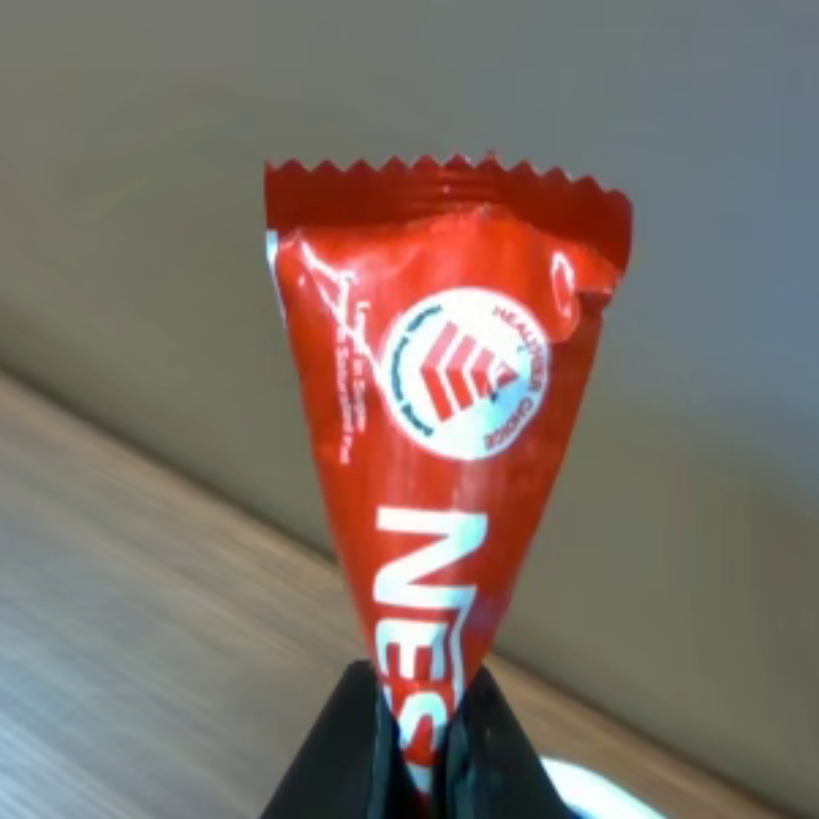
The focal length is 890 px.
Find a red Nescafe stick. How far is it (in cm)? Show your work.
Pixel: (450, 259)
Endpoints: (448, 161), (448, 722)
Apparent size = 722 − 161 = 561 px
Actual size ≈ 4.9 cm
Distance from the camera = focal length × actual size ÷ apparent size = 890 × 4.9 ÷ 561 = 7.8 cm
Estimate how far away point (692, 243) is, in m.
0.166
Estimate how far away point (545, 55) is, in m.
0.159
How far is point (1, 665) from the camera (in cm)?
27.8
